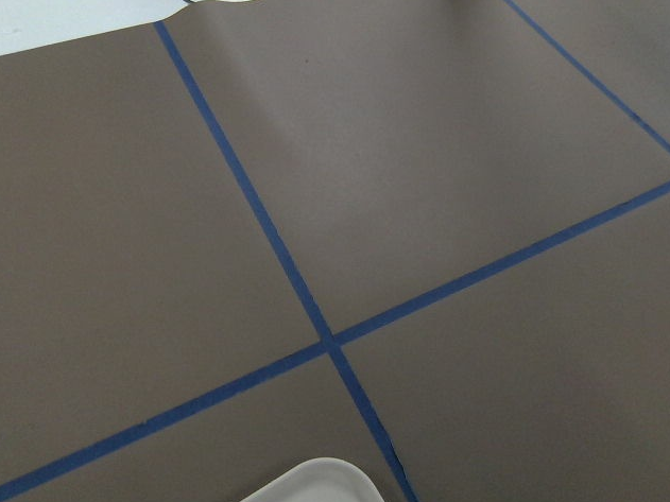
Query: From where the camera stands, is pixel x=131, y=221 or pixel x=155, y=464 closer?
Result: pixel x=155, y=464
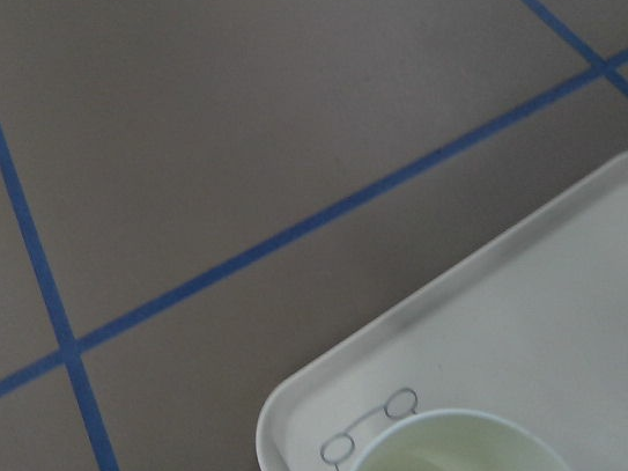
Query: From where the camera stands, is pixel x=465, y=43 or pixel x=581, y=212 closer?
Result: pixel x=581, y=212
